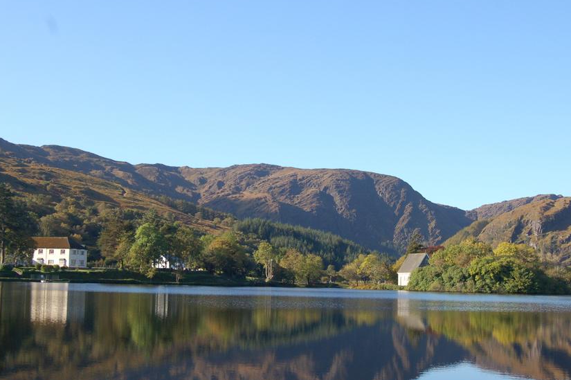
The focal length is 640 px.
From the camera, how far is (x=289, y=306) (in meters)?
53.8

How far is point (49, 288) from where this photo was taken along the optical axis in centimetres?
6672

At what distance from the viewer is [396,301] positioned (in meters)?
72.1

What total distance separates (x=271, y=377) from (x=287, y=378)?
19.6 inches

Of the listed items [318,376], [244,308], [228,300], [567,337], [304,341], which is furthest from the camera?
[228,300]

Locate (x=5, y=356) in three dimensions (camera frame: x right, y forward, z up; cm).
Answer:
(-931, 2136, -552)

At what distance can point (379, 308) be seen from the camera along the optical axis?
5655cm

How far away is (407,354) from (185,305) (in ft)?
89.3

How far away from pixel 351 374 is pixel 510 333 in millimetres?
17358

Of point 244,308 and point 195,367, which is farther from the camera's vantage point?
point 244,308

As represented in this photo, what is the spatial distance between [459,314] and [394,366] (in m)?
27.6

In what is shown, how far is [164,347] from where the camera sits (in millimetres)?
24958

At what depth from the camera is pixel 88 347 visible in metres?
23.9

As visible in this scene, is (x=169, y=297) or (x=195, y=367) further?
(x=169, y=297)

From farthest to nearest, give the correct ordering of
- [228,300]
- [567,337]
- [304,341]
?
[228,300] → [567,337] → [304,341]

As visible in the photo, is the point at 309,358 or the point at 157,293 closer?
the point at 309,358

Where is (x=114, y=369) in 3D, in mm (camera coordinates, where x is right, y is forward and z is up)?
(-5300, 19883, -5584)

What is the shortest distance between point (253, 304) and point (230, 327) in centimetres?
2145

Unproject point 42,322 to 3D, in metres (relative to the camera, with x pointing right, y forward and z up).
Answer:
(-12.00, 31.78, -6.57)

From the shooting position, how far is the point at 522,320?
43.7 meters

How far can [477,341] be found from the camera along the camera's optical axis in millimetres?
30945

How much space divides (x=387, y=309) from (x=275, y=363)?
3455cm

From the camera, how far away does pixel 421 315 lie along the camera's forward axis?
47366 mm
